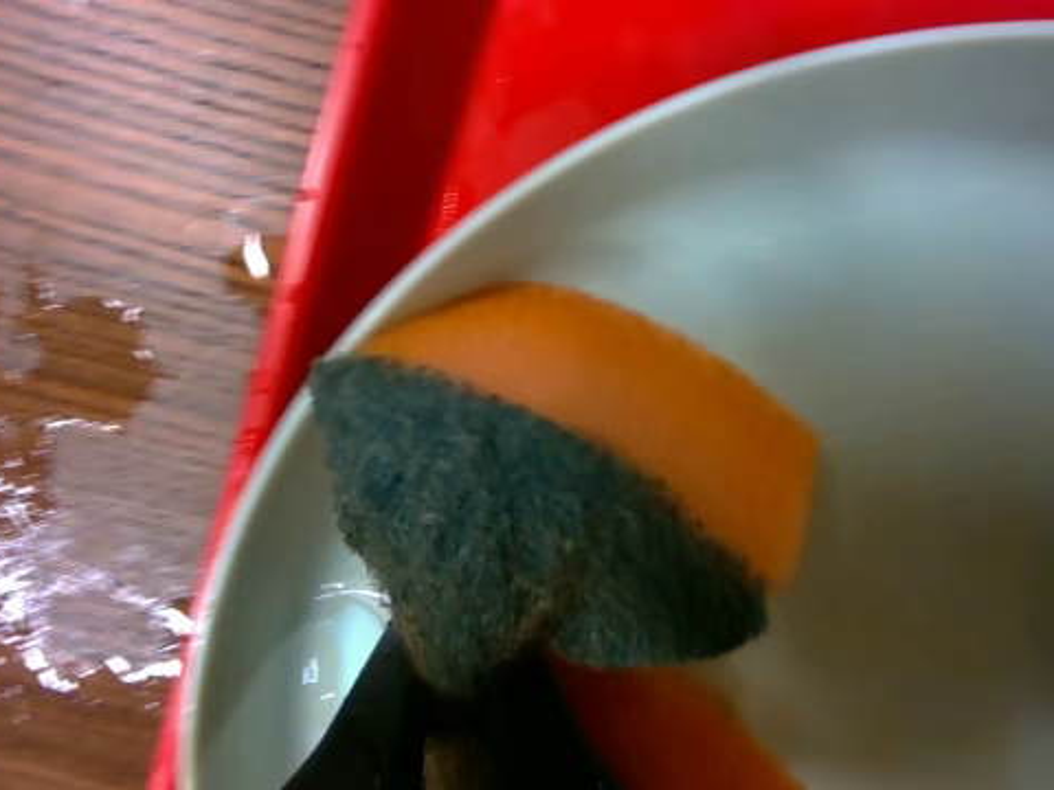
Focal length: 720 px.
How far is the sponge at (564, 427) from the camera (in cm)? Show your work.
Actual span ≈ 4.8 cm
Endpoints: (541, 286), (605, 667)
Apparent span = sqrt((605 - 541)^2 + (667 - 286)^2) = 386 px
Distance = focal length * actual span / apparent span = 720 * 4.8 / 386 = 9.0 cm
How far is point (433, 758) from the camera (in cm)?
7.8
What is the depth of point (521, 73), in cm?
9.7
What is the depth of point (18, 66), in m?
0.103
